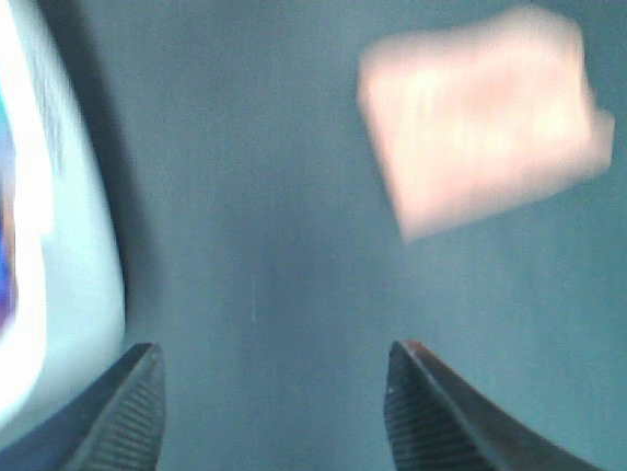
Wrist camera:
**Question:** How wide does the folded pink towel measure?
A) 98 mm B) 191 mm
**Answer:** B

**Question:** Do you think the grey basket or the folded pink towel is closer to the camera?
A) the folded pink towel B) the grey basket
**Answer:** B

